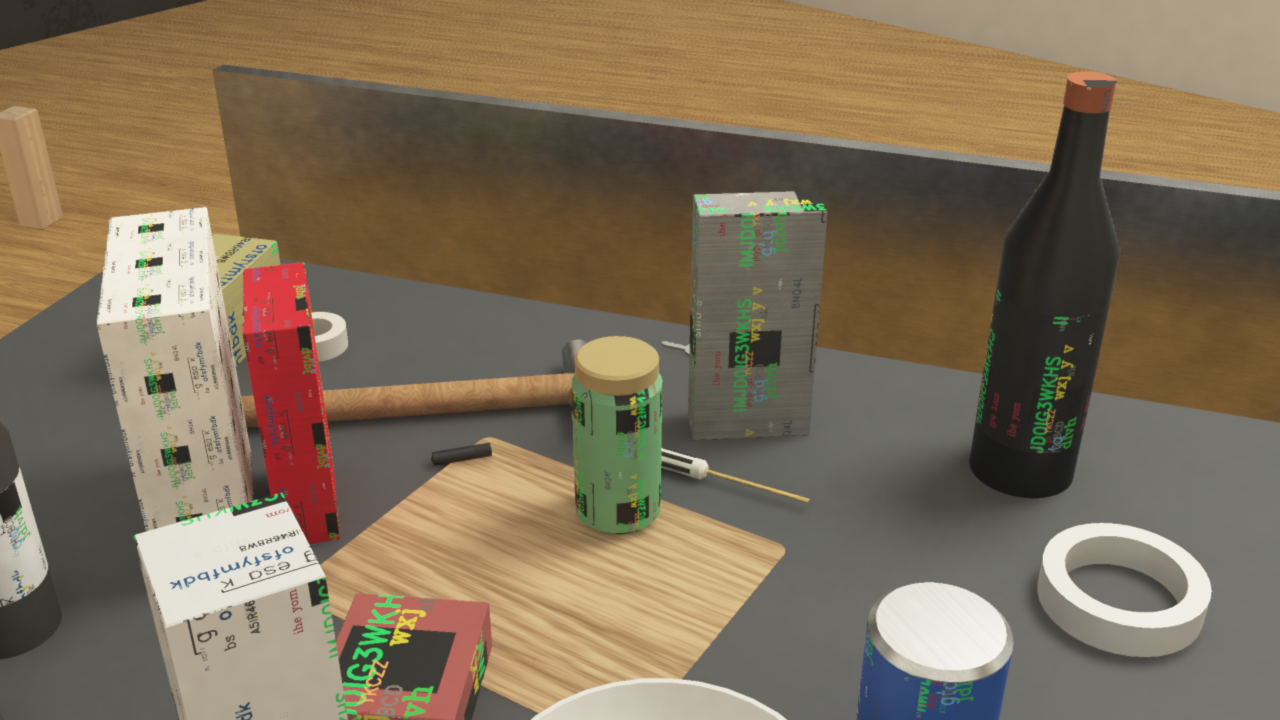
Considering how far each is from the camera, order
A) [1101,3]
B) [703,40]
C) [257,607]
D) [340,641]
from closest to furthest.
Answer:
[257,607] < [340,641] < [1101,3] < [703,40]

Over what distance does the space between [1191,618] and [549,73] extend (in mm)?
3269

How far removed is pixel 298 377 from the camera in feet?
2.769

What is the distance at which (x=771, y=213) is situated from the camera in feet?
3.041

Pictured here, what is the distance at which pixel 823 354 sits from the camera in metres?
1.133

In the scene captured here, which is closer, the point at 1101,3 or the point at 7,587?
the point at 7,587

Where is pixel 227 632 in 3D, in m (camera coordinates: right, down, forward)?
(-0.181, 0.120, 0.580)

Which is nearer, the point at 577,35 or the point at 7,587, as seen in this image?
the point at 7,587

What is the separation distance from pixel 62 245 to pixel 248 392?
80.52 inches

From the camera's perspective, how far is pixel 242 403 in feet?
3.346

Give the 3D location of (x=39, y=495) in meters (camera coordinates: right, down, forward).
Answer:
(-0.436, 0.098, 0.959)

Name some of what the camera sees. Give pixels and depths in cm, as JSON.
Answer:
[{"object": "box", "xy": [173, 367], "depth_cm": 79.3}, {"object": "jar", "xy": [617, 434], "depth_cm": 87.0}]

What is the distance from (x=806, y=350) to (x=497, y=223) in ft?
1.619

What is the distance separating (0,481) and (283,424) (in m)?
0.169

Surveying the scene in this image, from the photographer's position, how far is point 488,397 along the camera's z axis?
3.413ft

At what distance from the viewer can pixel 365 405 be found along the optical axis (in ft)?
3.375

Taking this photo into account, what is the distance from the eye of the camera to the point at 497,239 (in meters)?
1.385

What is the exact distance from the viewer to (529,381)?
1.047 metres
